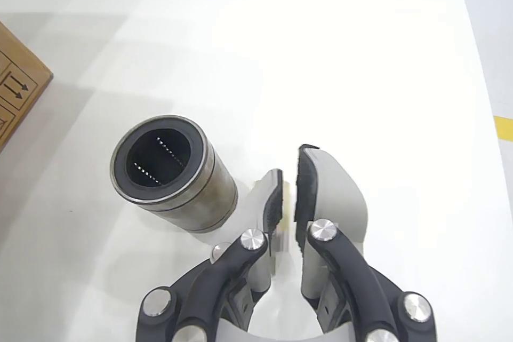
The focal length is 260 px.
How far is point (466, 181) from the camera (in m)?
0.20
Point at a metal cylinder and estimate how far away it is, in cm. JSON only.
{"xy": [166, 166], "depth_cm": 16.1}
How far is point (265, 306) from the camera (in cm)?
16.5
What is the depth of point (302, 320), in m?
0.16
